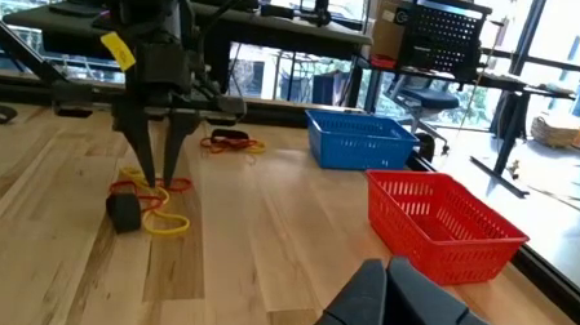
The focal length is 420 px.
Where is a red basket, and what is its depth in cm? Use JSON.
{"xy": [437, 225], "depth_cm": 50.1}
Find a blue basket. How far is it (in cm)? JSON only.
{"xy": [357, 141], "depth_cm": 58.7}
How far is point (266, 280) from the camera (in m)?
0.352
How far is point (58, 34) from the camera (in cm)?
87.1
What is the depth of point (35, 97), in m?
0.612
